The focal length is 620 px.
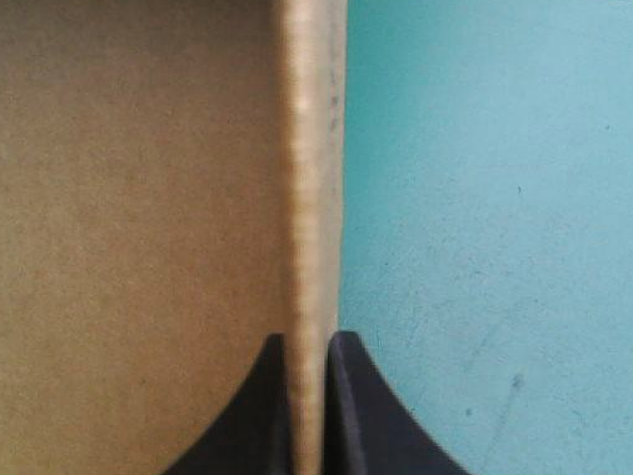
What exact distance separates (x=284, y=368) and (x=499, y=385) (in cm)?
35.1

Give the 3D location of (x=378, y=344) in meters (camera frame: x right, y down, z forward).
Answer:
(0.044, 0.076, 0.441)

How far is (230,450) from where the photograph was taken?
3.12 inches

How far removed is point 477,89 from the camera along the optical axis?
0.51m

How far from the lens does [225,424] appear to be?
86 mm

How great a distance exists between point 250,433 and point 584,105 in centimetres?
48.4

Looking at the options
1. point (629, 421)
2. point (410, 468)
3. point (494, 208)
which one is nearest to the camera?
point (410, 468)

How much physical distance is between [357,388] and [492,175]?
0.41 meters

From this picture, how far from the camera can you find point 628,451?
394mm

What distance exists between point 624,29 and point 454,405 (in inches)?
13.58

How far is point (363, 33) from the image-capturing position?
1.816ft

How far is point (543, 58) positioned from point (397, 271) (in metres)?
0.23

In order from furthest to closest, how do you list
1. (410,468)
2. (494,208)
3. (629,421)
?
1. (494,208)
2. (629,421)
3. (410,468)

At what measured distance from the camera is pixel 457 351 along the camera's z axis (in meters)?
0.43

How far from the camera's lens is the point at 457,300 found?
446 mm

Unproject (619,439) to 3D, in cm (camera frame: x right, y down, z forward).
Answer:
(18.9, 12.6, 39.7)

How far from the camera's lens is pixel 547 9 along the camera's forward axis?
1.764 feet

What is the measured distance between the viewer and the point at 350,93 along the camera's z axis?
0.53 meters

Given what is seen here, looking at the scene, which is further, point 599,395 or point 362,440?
point 599,395

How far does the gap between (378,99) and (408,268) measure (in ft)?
0.50

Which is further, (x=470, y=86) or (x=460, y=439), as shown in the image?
(x=470, y=86)

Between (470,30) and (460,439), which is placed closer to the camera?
(460,439)

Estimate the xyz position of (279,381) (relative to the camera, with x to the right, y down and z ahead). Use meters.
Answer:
(-0.006, 0.023, 0.098)
